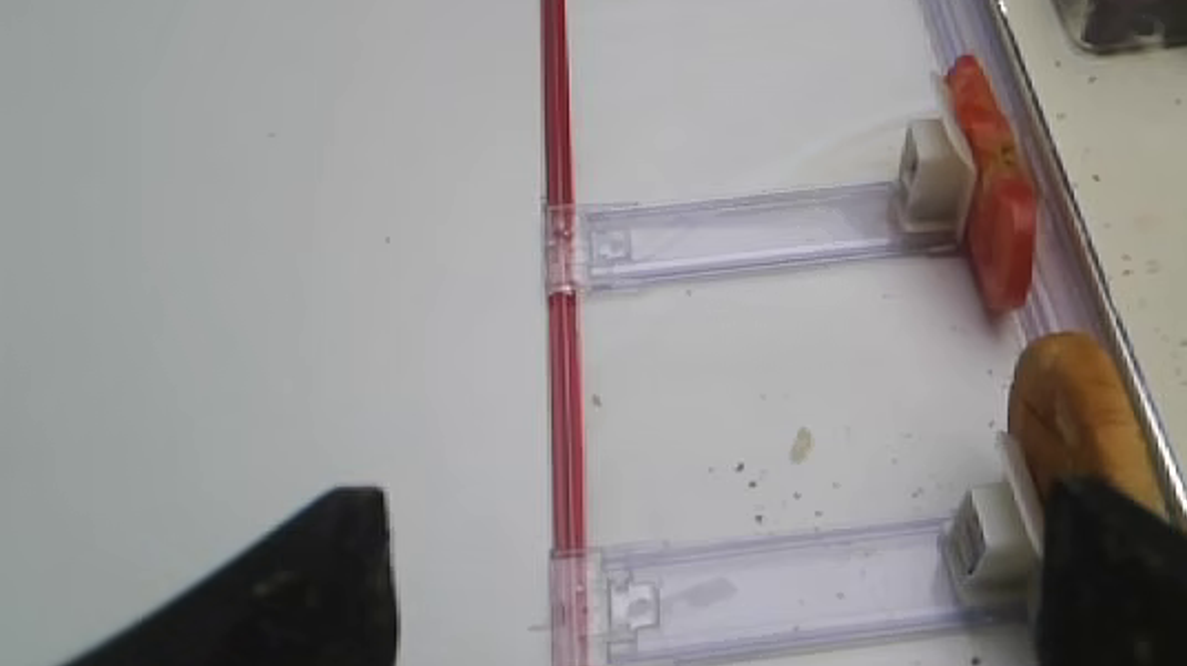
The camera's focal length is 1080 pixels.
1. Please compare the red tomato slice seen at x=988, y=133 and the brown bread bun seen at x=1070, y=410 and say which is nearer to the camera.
the brown bread bun
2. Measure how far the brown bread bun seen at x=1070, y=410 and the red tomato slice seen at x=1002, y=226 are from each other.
94 mm
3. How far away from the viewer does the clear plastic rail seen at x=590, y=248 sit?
406 mm
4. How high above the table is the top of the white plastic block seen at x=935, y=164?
53 mm
